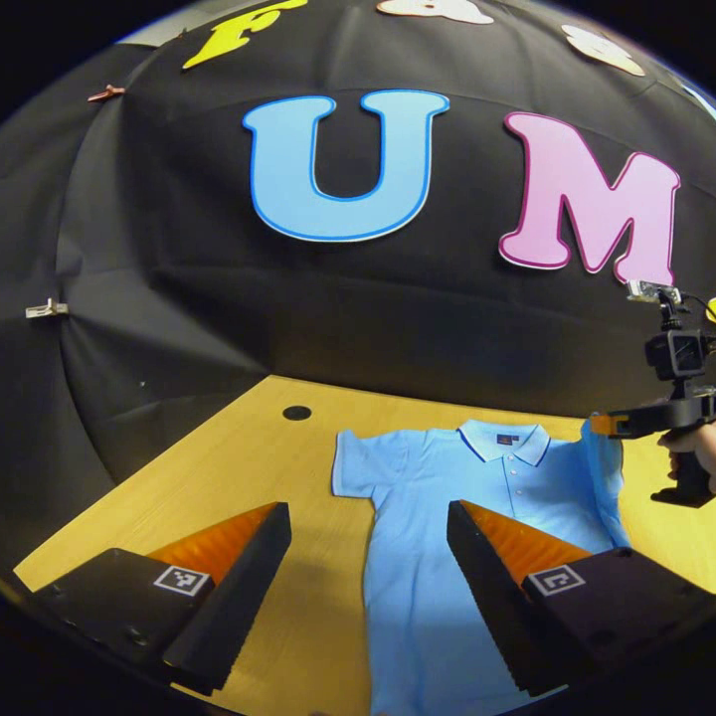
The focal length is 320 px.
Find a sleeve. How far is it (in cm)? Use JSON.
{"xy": [373, 458], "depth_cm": 43.2}
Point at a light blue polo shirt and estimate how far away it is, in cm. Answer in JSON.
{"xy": [541, 478], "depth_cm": 37.6}
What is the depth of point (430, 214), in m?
0.404
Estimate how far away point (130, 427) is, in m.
0.557
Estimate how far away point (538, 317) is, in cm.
44.4
